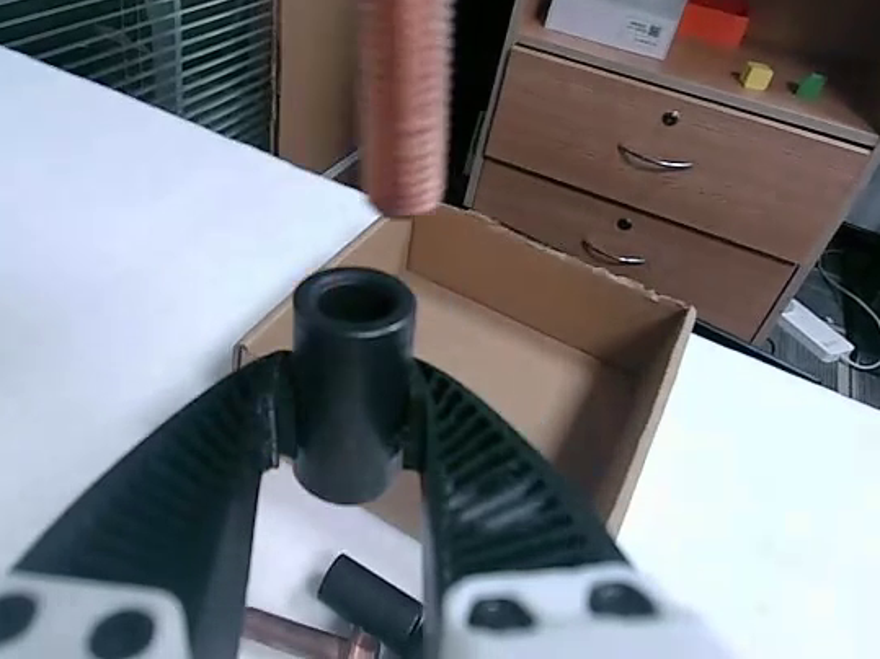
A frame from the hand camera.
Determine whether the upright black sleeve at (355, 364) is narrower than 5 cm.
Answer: yes
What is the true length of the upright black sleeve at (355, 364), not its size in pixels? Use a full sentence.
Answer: The estimate for the length of the upright black sleeve at (355, 364) is 4.3 cm.
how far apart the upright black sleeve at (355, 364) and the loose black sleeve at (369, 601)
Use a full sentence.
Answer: The real-world distance between the upright black sleeve at (355, 364) and the loose black sleeve at (369, 601) is approximately 16.4 cm.
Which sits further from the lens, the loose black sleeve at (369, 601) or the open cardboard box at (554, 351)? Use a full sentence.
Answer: Depth comparison of the open cardboard box at (554, 351) and the loose black sleeve at (369, 601): the farther is the open cardboard box.
